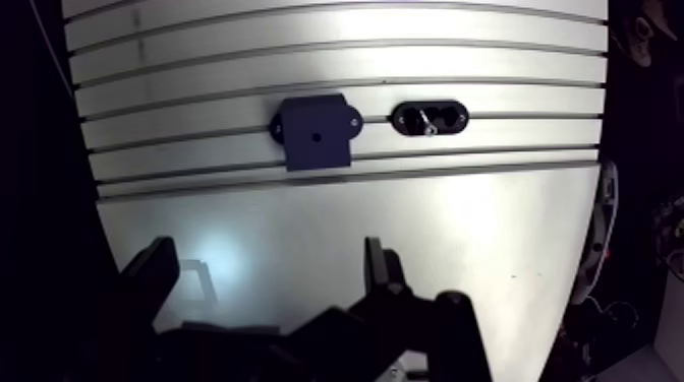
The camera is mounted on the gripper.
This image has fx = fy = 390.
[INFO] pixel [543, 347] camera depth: 68.0 centimetres
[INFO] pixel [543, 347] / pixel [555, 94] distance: 50.6 centimetres
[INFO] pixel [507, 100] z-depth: 49.1 centimetres
